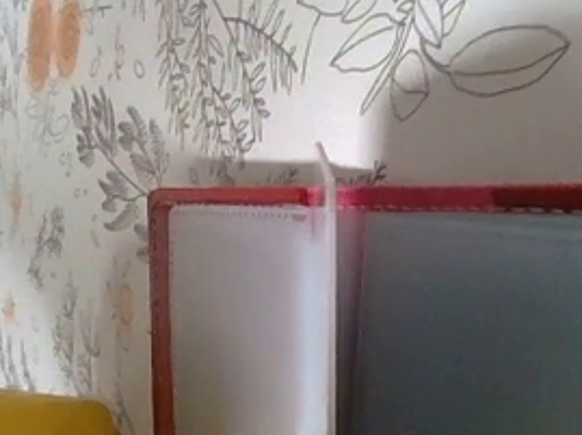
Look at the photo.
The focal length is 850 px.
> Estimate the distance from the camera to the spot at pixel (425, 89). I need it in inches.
about 4.7 in
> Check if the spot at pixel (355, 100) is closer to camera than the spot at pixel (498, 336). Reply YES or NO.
NO
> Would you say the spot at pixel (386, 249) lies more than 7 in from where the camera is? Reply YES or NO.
NO
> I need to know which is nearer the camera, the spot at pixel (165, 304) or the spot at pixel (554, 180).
the spot at pixel (554, 180)
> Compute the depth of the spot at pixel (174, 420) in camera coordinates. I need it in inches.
about 6.6 in
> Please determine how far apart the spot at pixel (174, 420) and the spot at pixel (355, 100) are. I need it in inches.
about 3.0 in
